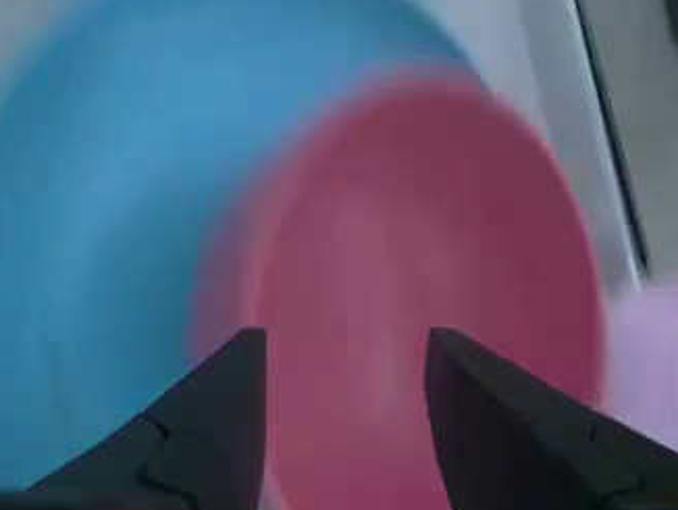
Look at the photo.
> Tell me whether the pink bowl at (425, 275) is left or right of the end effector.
right
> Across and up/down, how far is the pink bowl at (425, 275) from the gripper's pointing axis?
right 40 mm / down 42 mm
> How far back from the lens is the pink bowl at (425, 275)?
241 mm
